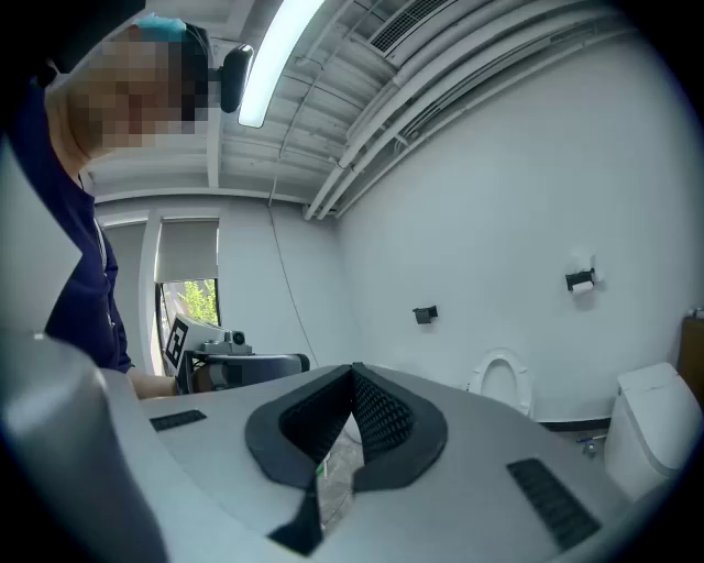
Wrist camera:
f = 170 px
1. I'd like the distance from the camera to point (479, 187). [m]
0.92 metres.
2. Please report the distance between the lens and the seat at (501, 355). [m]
0.68 metres.
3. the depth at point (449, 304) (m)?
1.19 metres.
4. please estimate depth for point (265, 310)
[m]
1.57 metres.
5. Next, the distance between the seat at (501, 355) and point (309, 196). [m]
2.41 metres.
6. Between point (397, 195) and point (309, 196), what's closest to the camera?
Point (397, 195).
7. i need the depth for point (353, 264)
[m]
2.11 metres.
